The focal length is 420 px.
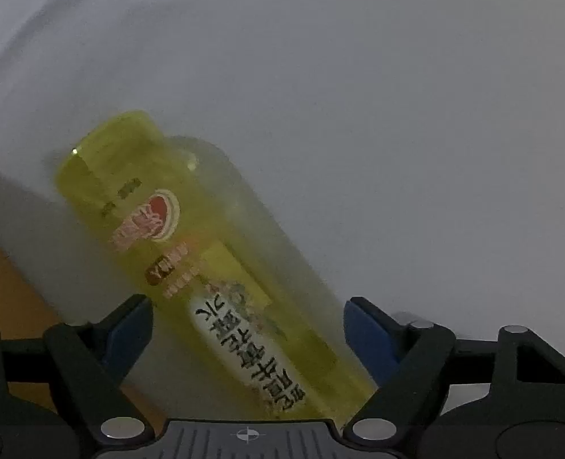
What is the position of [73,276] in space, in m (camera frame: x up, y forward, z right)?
(-0.024, 0.189, -0.100)

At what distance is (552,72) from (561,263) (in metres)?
0.107

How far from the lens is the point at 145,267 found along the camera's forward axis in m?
0.157

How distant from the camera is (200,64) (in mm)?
201

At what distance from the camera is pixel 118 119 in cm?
17.2

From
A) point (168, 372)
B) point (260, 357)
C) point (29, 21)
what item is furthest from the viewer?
point (29, 21)

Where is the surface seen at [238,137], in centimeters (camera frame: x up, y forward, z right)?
(4.3, 19.7, -2.1)

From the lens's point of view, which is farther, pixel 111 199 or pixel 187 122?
pixel 187 122

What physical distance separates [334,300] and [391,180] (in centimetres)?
6.1

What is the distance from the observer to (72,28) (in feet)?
0.670

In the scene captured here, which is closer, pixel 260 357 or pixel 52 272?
pixel 260 357

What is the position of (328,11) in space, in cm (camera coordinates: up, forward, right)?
(11.3, 20.4, 2.6)

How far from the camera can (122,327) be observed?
10.8 cm

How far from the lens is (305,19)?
20.3cm

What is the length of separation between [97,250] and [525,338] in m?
0.178

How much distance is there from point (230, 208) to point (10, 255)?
0.118 metres

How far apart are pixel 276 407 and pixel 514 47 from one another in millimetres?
219

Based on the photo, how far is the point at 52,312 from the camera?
0.179 m

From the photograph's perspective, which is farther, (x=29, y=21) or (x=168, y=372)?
(x=29, y=21)

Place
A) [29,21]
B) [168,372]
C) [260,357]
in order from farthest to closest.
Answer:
[29,21] > [168,372] > [260,357]

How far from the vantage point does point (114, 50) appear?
20.2 cm

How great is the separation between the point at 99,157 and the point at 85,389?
0.387ft

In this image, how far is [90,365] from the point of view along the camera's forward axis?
74 mm
